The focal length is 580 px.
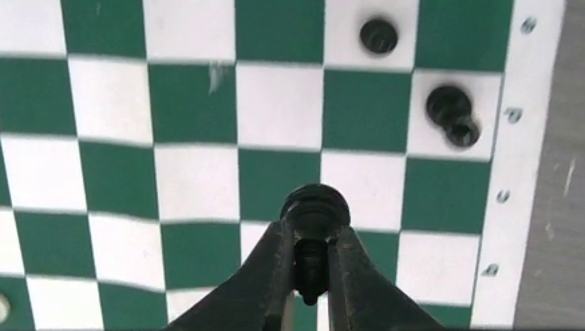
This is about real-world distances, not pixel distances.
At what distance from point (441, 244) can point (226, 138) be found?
0.109 meters

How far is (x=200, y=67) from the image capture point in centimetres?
24.7

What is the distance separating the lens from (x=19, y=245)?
290 mm

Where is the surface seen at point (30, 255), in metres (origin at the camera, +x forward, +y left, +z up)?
(0.291, 0.129, -0.044)

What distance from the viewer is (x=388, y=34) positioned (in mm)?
231

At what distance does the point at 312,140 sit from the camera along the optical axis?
0.253m

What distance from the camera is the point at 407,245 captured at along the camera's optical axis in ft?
0.872

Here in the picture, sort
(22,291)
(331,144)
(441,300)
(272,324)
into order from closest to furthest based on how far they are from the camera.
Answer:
(272,324) < (331,144) < (441,300) < (22,291)

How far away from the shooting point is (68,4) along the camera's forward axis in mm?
244

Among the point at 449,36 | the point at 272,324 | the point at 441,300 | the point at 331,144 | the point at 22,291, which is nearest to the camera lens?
the point at 272,324

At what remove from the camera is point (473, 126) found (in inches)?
8.08

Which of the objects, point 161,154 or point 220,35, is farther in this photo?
point 161,154

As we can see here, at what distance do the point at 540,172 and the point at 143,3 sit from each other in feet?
0.599

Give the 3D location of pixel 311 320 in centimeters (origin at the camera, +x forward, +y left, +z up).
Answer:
(28.6, -1.0, -7.7)

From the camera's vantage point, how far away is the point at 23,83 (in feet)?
0.850

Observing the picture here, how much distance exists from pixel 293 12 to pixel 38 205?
153 millimetres

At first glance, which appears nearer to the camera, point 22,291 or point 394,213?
point 394,213

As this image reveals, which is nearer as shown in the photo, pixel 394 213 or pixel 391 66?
pixel 391 66

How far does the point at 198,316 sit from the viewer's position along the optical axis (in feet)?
0.287

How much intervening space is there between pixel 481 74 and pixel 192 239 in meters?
0.150

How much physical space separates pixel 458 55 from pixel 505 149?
0.046 m

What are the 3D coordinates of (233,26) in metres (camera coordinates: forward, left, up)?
(0.239, 0.024, 0.057)
